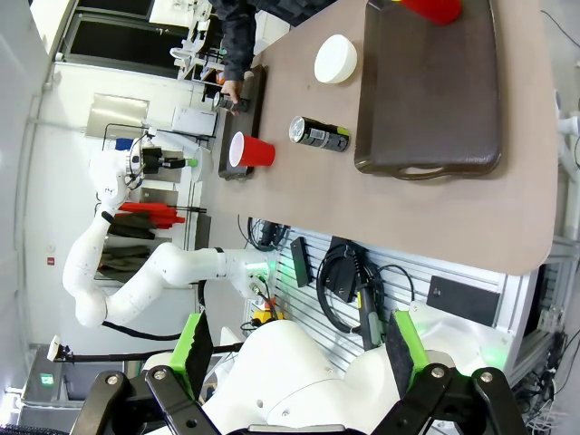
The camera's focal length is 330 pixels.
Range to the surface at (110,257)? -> About 3.809 m
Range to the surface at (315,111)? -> About 0.759 m
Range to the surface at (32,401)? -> About 2.790 m
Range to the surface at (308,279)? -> About 0.978 m
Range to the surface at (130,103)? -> About 3.830 m
